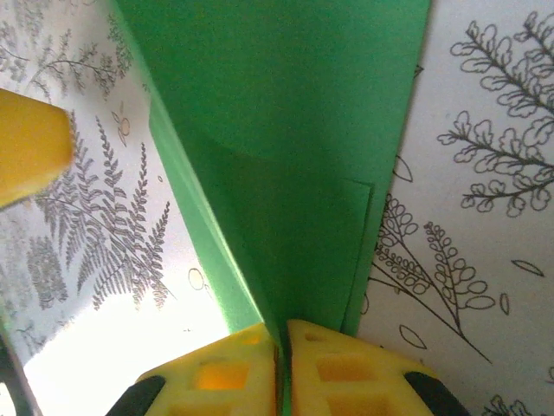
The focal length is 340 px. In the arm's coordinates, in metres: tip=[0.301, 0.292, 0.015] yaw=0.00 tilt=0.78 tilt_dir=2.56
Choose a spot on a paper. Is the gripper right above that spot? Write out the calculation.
Paper: at (460, 288)
Spot straight below the gripper: (290, 333)
Error right in the image ≈ 0.044 m
Error up in the image ≈ 0.020 m
Image right, in the arm's axes = (cos(yaw), sin(yaw)) = (cos(0.00), sin(0.00)) = (1.000, 0.000)
Image up, in the arm's axes = (-sin(yaw), cos(yaw)) = (0.000, 1.000)
Move = error right × image right + error up × image up = 0.044 × (1.000, 0.000) + 0.020 × (0.000, 1.000) = (0.044, 0.020) m
Target = tip + move = (0.301, 0.292) + (0.044, 0.020) = (0.345, 0.312) m
Distance to move = √(0.044² + 0.020²) = 0.048 m
Lined up (within 0.02 m)? 0.048 ≥ 0.02, so no
